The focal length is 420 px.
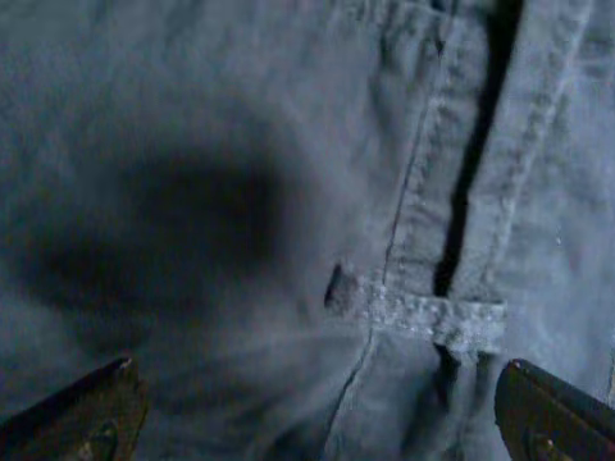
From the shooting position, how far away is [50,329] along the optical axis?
0.399ft

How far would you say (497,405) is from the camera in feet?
0.313

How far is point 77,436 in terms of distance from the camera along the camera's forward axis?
72 mm

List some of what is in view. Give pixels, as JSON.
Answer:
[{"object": "navy shorts", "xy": [208, 167]}]

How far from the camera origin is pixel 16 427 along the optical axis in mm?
64

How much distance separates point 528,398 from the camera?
0.081 meters

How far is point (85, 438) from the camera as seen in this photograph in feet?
0.245

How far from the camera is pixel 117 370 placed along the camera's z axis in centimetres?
8.6

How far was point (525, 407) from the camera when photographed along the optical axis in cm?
8.2

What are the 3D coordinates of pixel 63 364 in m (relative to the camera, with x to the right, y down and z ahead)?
(-0.071, 0.039, 0.123)
